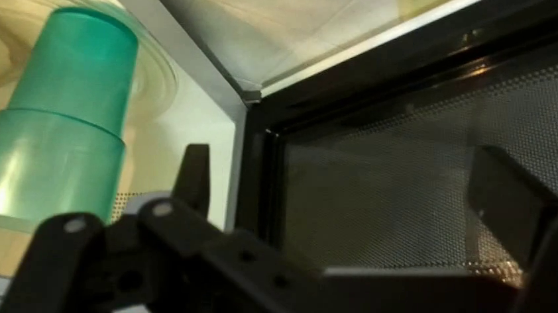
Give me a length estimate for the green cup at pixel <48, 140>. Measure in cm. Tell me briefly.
The overall length of the green cup at pixel <48, 140> works out to 14.5cm.
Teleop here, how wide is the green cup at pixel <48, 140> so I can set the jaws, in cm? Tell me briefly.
Edge to edge, the green cup at pixel <48, 140> spans 7.0cm.
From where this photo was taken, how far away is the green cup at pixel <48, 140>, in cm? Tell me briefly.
The distance between the lens and the green cup at pixel <48, 140> is 28.0cm.
